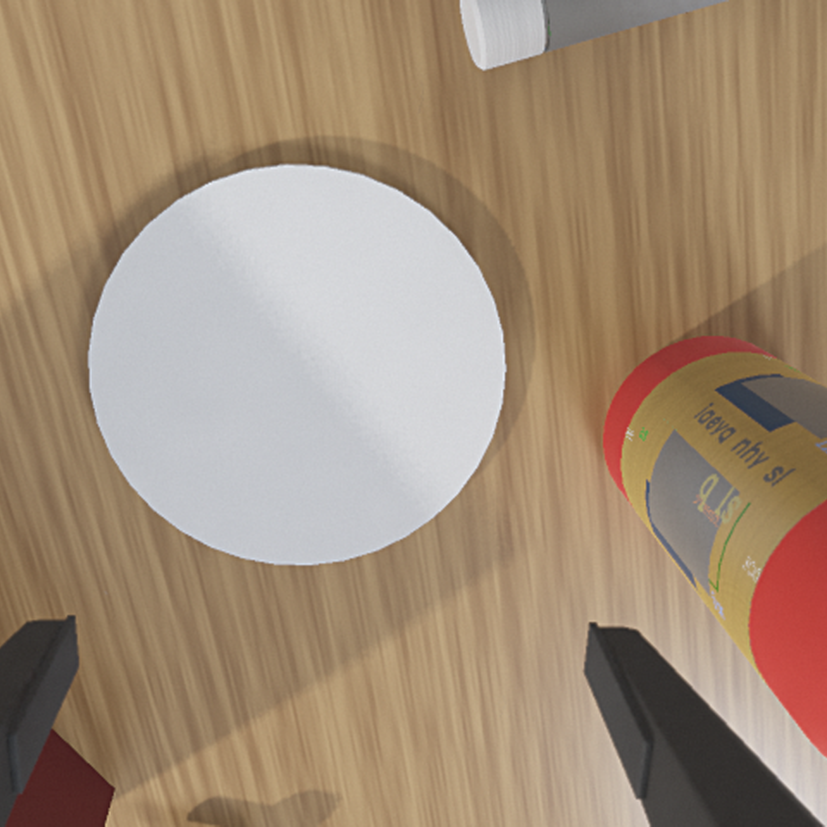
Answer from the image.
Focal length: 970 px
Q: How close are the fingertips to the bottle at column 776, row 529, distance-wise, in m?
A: 0.079 m
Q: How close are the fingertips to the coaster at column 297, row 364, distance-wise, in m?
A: 0.111 m
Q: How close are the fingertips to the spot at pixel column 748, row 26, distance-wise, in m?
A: 0.166 m
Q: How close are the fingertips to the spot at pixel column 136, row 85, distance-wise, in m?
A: 0.137 m
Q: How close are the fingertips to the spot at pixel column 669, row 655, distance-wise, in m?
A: 0.166 m
